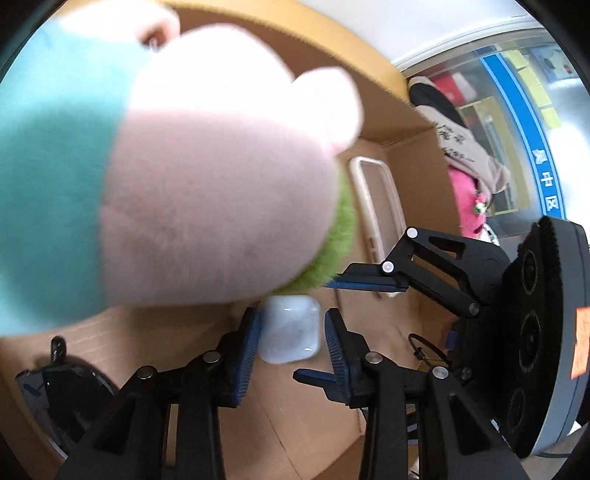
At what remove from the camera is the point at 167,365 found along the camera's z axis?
0.102 metres

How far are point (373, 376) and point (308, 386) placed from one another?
0.360 ft

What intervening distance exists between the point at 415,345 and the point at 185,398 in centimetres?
33.5

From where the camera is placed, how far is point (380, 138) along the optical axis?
0.247 meters

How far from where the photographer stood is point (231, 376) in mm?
68

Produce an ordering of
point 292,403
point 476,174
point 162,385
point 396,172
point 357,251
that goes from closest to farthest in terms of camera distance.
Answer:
point 162,385 → point 292,403 → point 357,251 → point 396,172 → point 476,174

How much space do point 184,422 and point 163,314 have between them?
77 mm

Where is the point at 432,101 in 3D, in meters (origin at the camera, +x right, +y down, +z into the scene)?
(0.422, -0.452, 0.464)

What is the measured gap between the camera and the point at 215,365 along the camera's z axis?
0.070m

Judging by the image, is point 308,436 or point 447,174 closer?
point 308,436

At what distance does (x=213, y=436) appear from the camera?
4.0cm

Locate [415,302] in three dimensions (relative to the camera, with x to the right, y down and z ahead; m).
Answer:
(0.184, 0.074, 0.293)

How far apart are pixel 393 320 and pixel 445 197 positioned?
17.5 cm

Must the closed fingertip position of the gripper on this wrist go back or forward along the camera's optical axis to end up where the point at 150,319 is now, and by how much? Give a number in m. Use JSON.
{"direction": "back", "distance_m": 0.030}

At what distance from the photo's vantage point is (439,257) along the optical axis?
12.6 centimetres

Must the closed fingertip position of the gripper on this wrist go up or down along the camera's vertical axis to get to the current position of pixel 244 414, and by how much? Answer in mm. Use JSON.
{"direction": "down", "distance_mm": 76}

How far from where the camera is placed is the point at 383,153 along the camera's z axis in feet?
0.896

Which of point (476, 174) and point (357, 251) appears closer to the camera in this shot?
point (357, 251)

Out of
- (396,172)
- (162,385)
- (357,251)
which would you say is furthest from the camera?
(396,172)

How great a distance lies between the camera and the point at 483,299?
99mm

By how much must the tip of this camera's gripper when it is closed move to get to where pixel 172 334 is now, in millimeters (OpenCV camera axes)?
(-67, 11, -23)

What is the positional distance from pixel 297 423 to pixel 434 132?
363mm

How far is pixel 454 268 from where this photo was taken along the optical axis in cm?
11.9

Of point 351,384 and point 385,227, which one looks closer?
point 351,384

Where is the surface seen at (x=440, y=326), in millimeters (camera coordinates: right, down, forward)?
(230, 115, 279)

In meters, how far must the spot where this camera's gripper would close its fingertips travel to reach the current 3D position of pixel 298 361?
0.053

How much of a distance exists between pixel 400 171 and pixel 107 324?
1.159 feet
